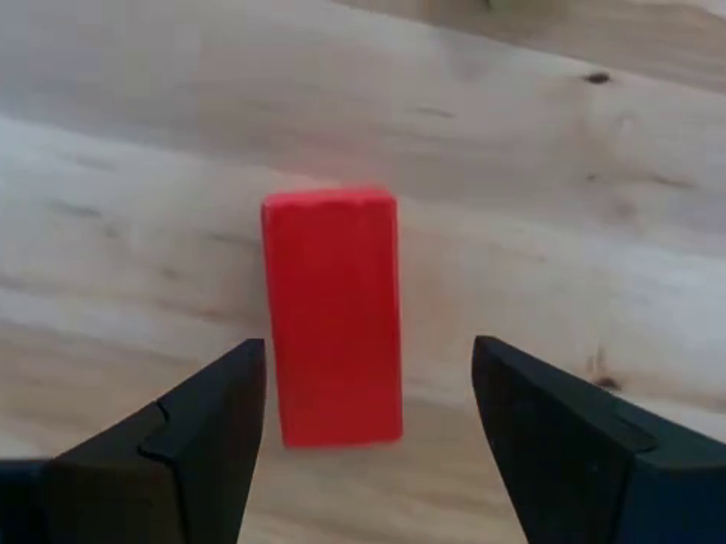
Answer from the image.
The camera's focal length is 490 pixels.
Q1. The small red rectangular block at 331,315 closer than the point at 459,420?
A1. Yes

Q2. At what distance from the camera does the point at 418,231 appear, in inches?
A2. Roughly 5.5 in from the viewpoint.

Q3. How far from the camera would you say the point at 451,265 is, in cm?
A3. 14.2 cm.

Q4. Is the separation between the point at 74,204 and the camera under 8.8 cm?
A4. No

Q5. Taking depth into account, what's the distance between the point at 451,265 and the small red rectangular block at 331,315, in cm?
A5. It's about 4.2 cm.

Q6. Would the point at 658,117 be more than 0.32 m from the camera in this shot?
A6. No

